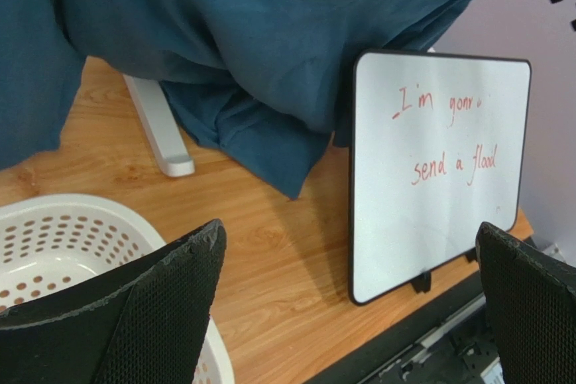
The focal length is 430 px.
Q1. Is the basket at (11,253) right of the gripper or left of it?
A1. left

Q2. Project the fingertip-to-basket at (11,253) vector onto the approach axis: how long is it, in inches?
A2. 3.4in

